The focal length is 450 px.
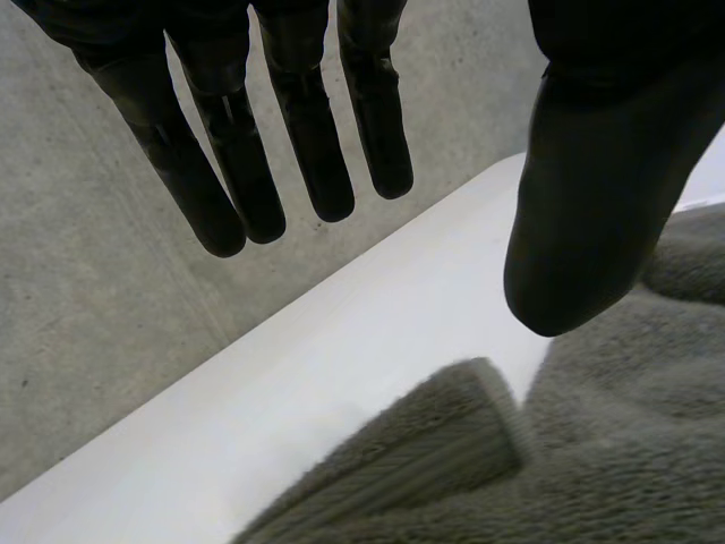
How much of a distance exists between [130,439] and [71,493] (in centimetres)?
7.0

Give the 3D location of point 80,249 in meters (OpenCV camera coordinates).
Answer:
(-0.338, -0.031, 0.528)

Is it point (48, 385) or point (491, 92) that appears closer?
point (48, 385)

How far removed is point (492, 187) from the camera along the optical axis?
726 mm

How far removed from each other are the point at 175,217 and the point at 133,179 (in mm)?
66

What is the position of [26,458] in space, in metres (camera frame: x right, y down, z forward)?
(-0.384, 0.208, 0.502)

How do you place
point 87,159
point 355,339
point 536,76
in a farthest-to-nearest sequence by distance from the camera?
point 536,76
point 87,159
point 355,339

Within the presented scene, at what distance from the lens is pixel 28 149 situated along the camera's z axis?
0.50 meters

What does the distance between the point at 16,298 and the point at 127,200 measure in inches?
6.47

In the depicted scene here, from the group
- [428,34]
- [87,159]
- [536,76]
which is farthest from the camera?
[536,76]

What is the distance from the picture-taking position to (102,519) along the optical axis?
0.34m

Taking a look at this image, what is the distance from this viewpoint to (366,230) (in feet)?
2.44

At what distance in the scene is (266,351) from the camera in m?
0.52

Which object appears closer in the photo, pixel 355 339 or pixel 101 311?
pixel 355 339

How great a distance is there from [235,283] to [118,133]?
0.784 feet

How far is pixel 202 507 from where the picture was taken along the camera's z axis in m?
0.30

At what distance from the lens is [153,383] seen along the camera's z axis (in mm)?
571

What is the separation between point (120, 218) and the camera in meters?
0.55

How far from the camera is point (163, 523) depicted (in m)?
0.30

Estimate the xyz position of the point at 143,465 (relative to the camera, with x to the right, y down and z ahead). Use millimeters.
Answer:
(-198, 171, 397)

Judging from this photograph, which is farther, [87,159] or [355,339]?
[87,159]

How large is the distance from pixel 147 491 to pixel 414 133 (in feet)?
2.19

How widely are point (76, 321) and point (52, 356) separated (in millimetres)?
46
